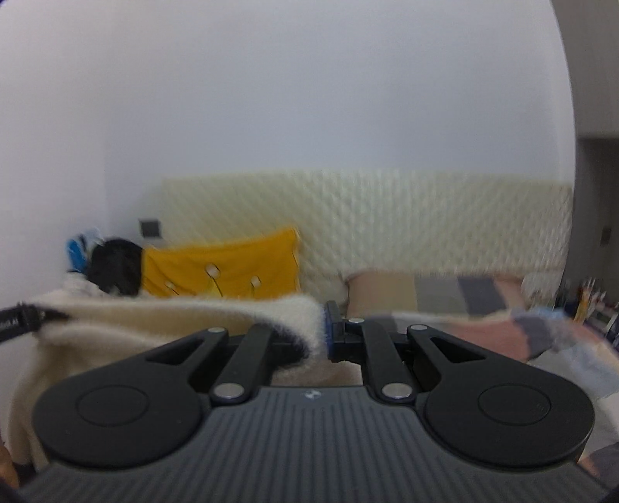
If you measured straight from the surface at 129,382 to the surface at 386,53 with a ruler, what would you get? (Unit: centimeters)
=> 114.2 cm
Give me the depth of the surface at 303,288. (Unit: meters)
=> 1.000 m
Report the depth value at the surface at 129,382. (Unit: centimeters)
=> 5.2 cm
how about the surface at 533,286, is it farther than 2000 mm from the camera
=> no
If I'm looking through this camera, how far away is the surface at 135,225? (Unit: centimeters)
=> 118.3 cm
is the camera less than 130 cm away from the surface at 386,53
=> yes
